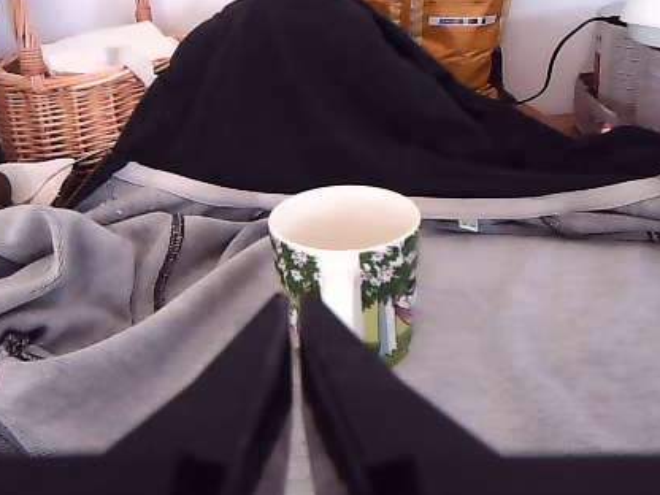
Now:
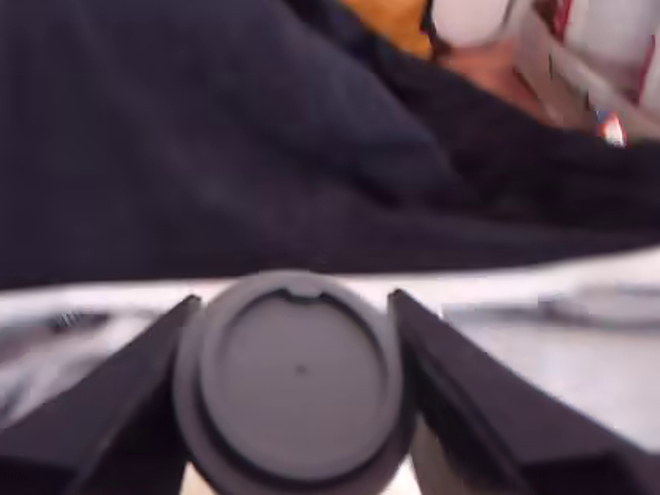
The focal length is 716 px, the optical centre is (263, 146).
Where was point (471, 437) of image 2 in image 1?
on the gripper
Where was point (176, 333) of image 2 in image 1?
on the gripper
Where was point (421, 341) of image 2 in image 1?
on the gripper
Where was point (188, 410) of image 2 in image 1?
on the gripper
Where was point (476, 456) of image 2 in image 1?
on the gripper
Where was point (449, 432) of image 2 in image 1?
on the gripper
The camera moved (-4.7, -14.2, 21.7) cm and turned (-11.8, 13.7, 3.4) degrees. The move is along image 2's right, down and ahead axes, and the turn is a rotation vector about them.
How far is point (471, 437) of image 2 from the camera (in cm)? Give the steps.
Match in image 1: it moves with the camera, so can't triangulate
Estimated depth ≈ 8.7 cm
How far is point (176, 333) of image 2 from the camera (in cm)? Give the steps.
Match in image 1: it moves with the camera, so can't triangulate
Estimated depth ≈ 11.3 cm
